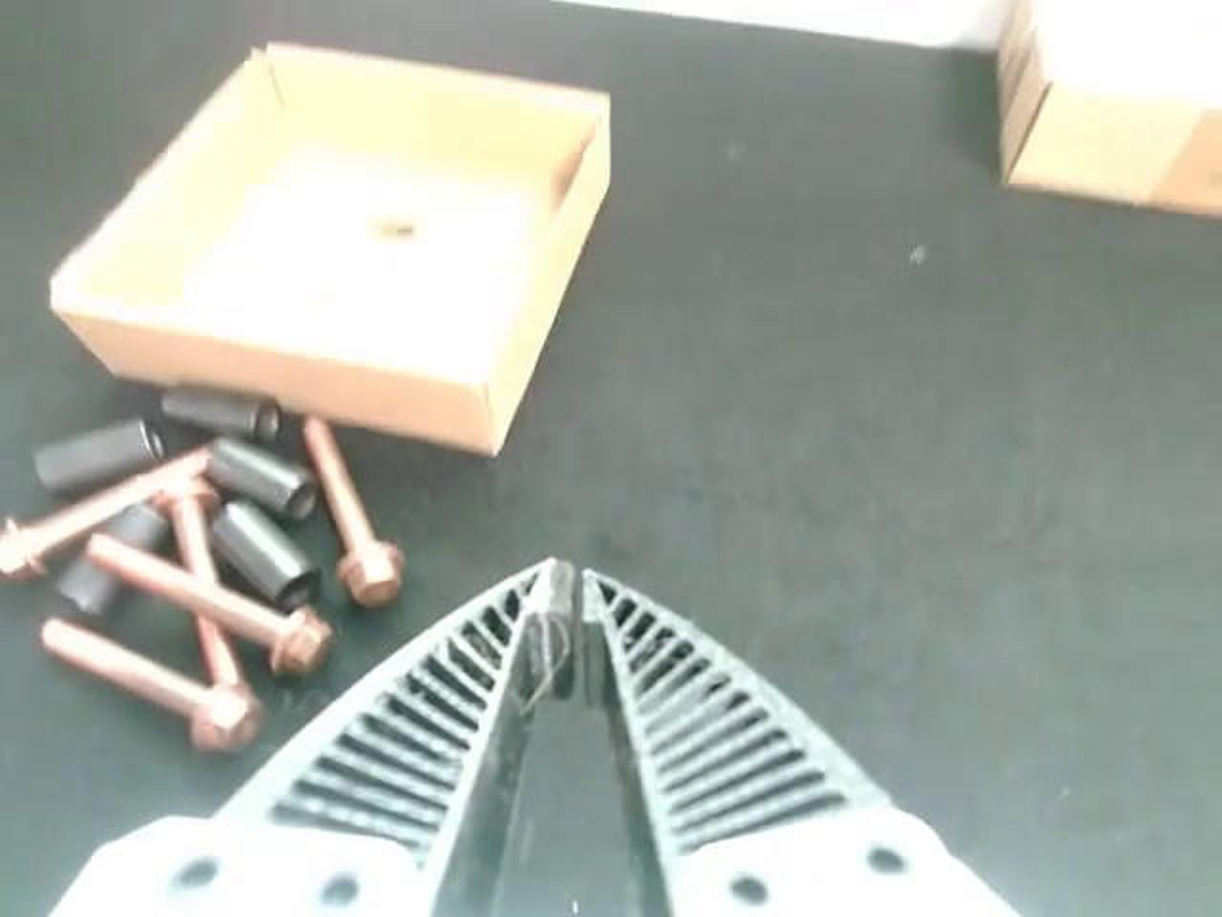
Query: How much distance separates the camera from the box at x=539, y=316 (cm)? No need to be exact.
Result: 32
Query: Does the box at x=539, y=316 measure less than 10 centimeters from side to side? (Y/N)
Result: N.
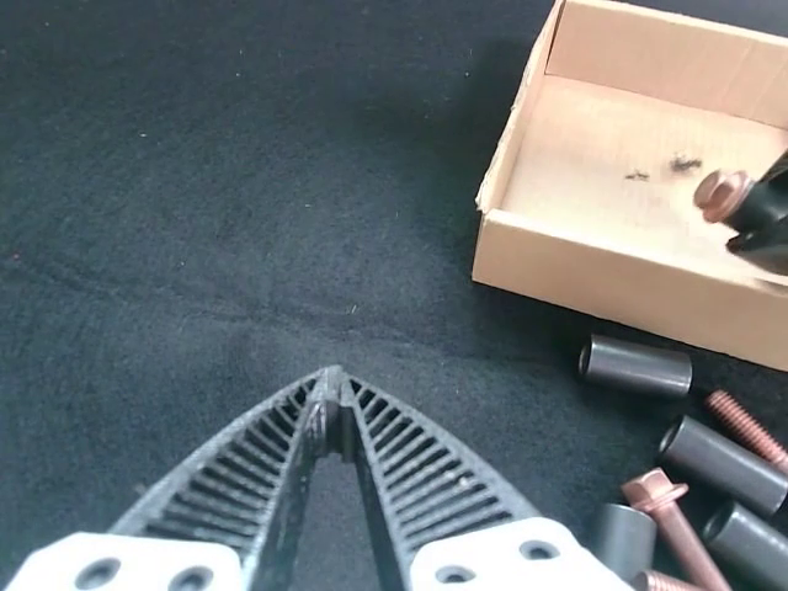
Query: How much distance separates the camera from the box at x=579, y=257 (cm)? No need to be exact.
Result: 19
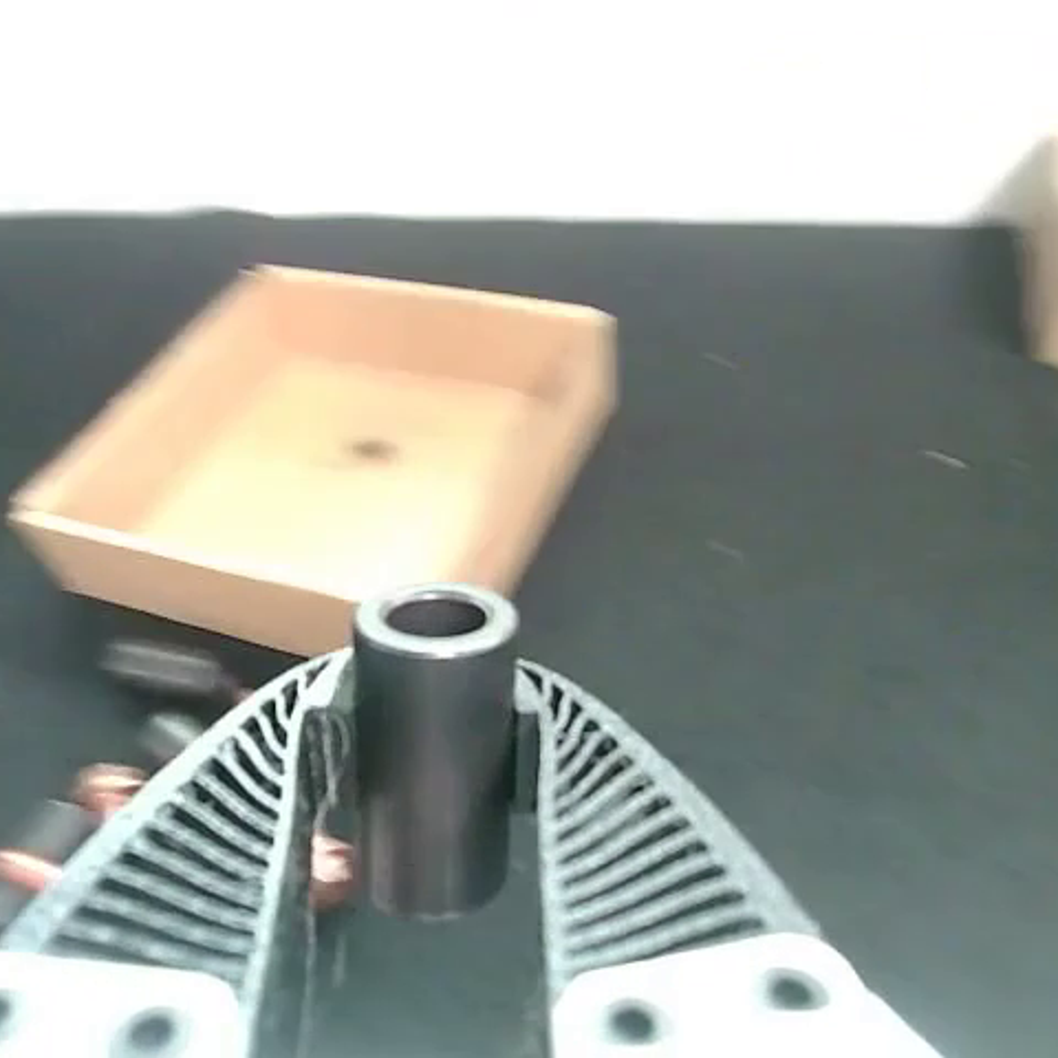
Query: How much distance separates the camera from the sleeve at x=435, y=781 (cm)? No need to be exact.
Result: 12
